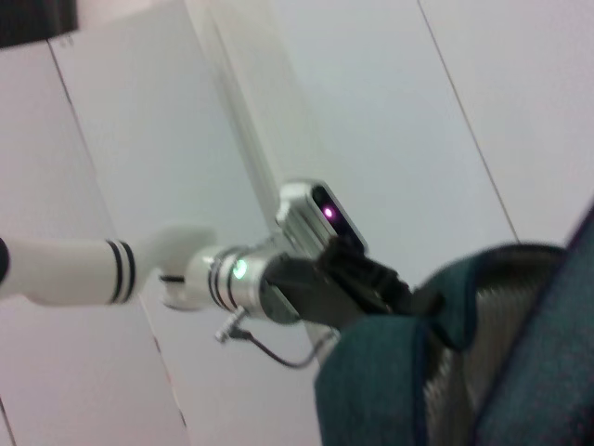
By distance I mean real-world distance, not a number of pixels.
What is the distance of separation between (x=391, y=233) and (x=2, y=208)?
99.1 cm

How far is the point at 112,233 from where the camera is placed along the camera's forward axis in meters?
1.40

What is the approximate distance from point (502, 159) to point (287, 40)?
1.687 feet

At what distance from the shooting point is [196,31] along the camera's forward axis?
143.7 cm

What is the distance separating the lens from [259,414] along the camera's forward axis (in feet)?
4.51

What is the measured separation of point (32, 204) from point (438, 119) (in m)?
1.07

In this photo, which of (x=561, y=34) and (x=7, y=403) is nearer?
(x=561, y=34)

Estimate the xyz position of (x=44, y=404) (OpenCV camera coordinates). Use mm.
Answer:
(-607, 421, 1329)

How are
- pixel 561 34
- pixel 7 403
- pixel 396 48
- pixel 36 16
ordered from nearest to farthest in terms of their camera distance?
pixel 561 34, pixel 396 48, pixel 7 403, pixel 36 16

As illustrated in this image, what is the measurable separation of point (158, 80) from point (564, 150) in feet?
3.56

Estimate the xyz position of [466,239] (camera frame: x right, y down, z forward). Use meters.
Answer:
(0.220, 0.020, 0.760)

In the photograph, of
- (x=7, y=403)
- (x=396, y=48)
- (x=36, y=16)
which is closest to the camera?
(x=396, y=48)

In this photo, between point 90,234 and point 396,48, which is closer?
point 396,48

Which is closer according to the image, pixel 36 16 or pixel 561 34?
pixel 561 34

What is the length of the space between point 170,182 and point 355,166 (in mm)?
619

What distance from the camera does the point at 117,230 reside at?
1.40 meters

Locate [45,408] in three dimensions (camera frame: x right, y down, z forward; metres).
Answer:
(-0.602, 0.430, 1.327)

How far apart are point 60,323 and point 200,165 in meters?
0.51

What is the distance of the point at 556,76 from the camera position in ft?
1.86

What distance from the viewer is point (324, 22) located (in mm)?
894

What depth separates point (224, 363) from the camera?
4.541 ft

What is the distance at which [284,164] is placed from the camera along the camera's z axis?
4.051 feet

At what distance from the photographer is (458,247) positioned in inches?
30.78
